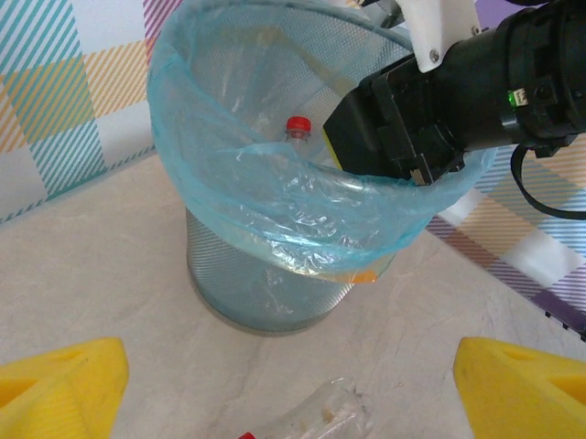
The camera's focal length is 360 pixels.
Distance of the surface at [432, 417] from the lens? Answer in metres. Depth: 0.41 metres.
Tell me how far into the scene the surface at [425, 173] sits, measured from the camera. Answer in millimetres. The camera is 185 millimetres from the surface at [425, 173].
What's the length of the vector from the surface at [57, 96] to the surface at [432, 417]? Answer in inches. About 23 inches apart.
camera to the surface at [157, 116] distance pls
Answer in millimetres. Its depth is about 227 millimetres.
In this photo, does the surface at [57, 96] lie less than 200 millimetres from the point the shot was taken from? no
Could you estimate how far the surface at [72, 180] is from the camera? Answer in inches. About 20 inches.
